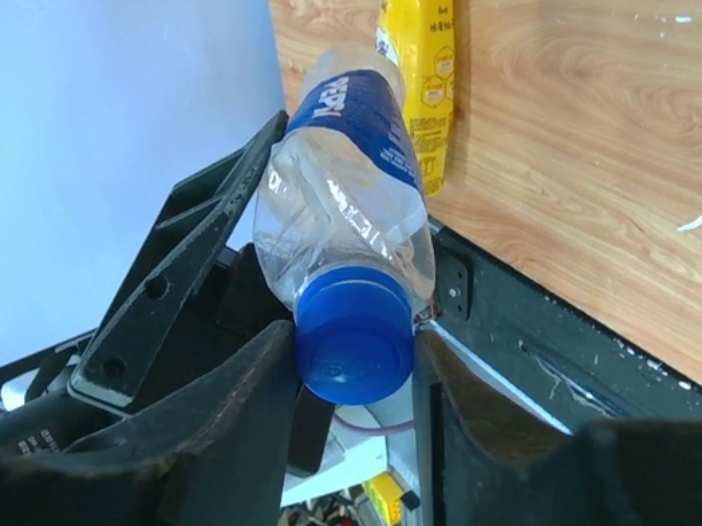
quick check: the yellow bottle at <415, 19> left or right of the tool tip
right
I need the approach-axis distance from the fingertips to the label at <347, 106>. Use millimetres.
104
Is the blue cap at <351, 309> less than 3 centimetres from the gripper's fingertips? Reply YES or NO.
YES
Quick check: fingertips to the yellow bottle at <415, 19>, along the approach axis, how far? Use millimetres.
308
